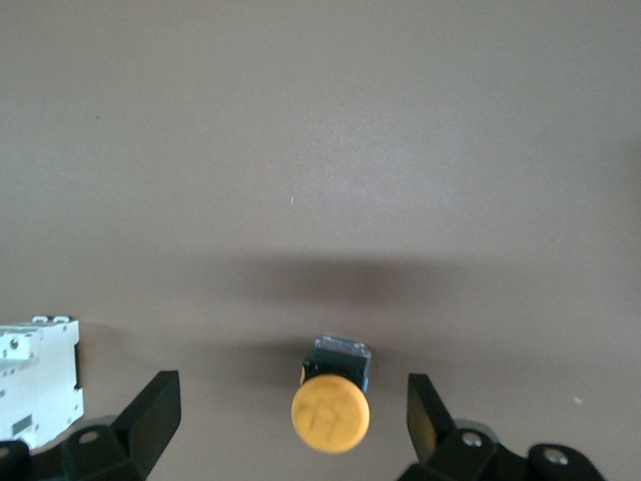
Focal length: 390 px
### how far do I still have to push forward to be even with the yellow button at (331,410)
1.0in

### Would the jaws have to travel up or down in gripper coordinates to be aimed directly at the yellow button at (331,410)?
down

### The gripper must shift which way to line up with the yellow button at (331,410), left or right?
right

